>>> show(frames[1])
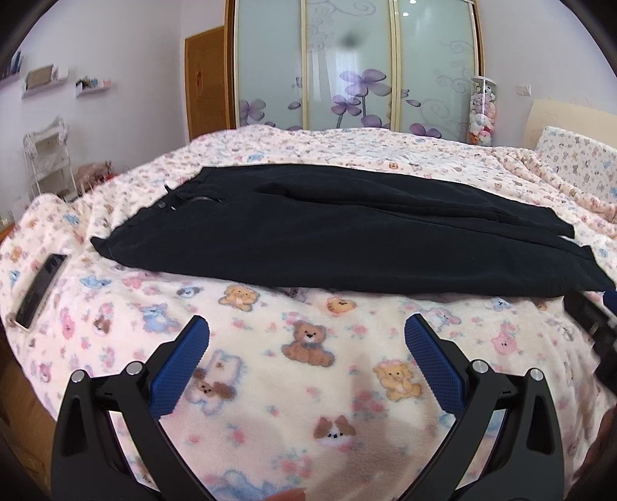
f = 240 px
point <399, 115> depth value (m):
1.84
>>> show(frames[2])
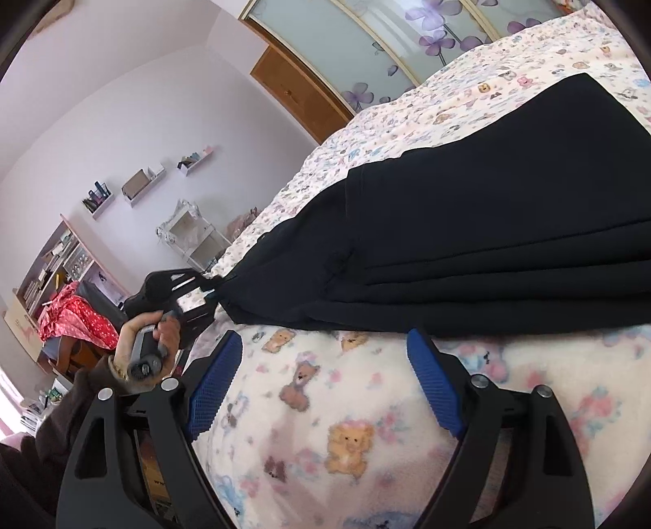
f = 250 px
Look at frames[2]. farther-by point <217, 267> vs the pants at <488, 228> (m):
0.55
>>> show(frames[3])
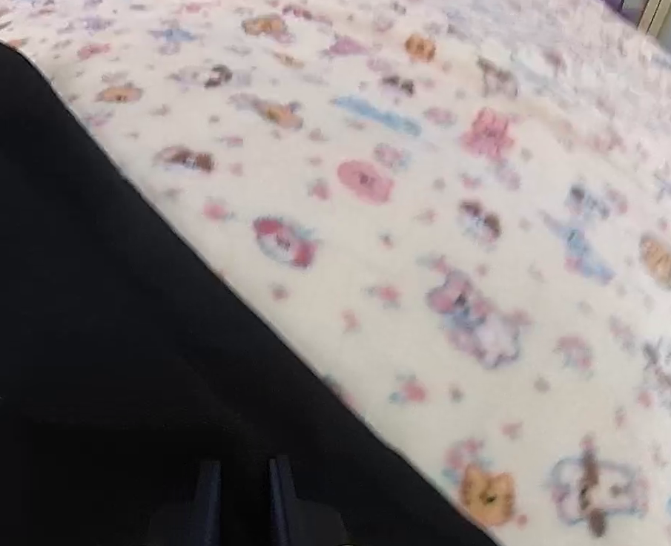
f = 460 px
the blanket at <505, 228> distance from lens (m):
0.19
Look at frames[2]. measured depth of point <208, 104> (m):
2.30
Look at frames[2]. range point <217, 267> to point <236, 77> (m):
3.36
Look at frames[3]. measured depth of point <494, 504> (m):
0.12
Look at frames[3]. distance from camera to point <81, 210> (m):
0.15
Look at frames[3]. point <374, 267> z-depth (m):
0.16
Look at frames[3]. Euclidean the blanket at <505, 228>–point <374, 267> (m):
0.07
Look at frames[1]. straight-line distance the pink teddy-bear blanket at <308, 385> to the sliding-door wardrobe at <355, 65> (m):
2.39
